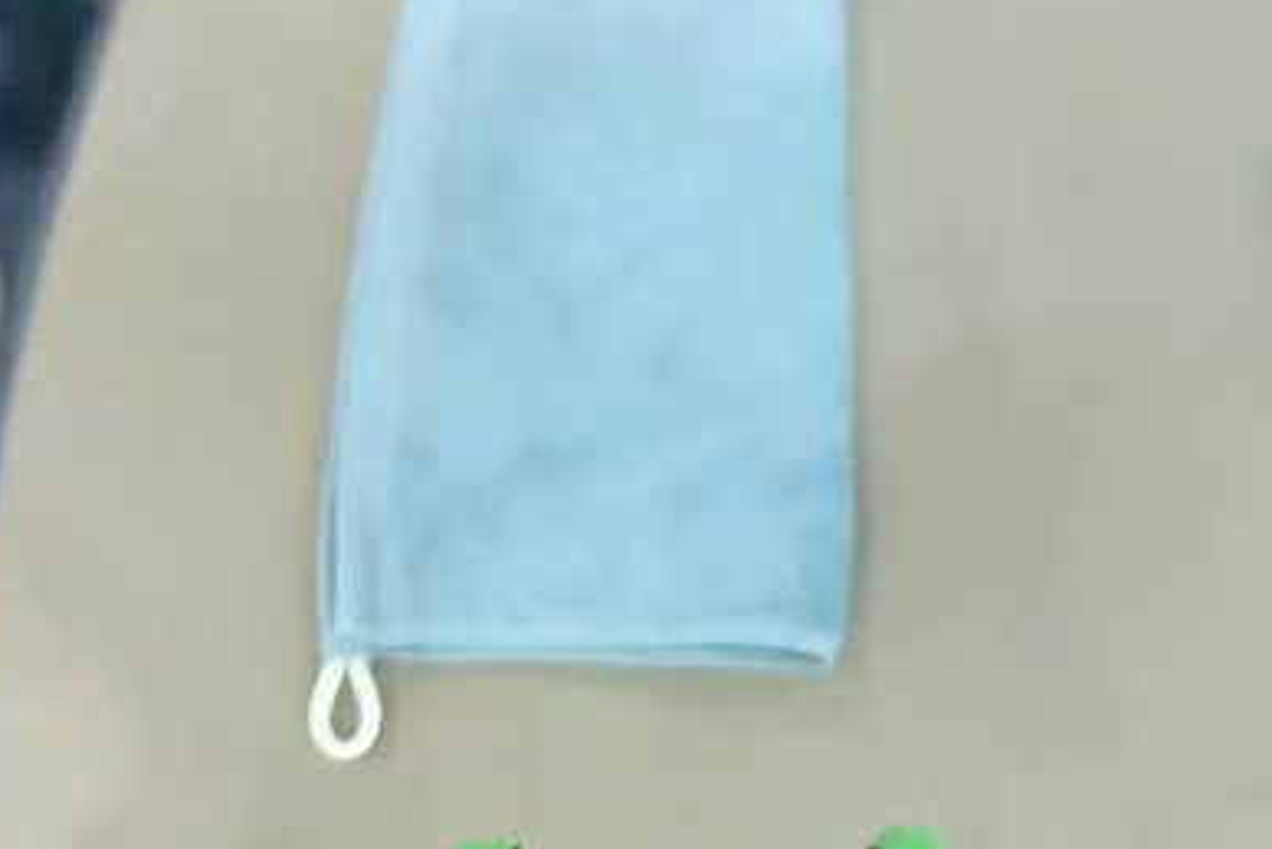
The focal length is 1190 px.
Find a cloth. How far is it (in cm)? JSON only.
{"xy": [595, 440], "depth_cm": 39.8}
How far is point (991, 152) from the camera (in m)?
0.460
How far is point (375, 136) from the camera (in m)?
0.413
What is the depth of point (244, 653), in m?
0.363
